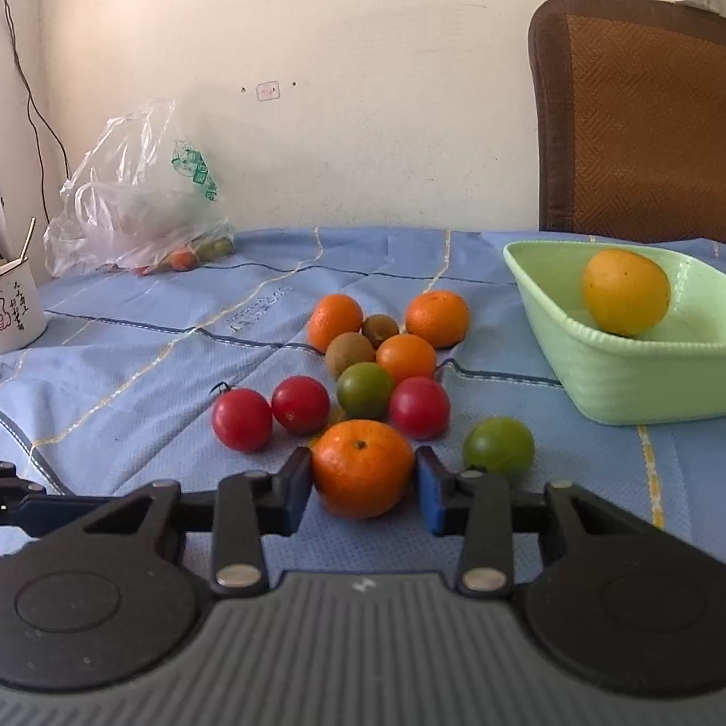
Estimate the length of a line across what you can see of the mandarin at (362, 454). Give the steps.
True span ≈ 3.4 cm
Edge pixels: (358, 419), (370, 517)
Span in pixels = sqrt((370 - 358)^2 + (517 - 419)^2) = 99 px
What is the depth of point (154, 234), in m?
0.48
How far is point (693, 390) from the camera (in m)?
0.15
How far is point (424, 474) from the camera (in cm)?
11.8
